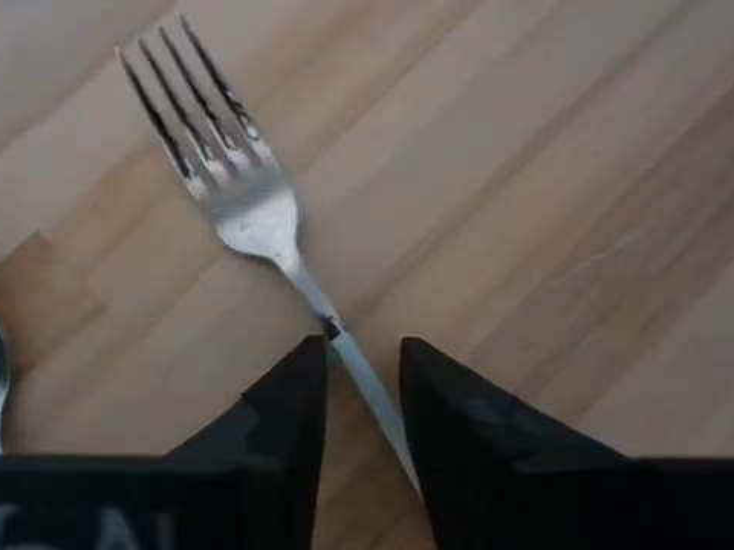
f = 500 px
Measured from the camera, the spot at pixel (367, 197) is 11 cm away.
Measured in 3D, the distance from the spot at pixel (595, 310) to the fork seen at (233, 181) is 8 cm.
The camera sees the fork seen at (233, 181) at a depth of 11 cm.
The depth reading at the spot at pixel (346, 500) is 10 cm.
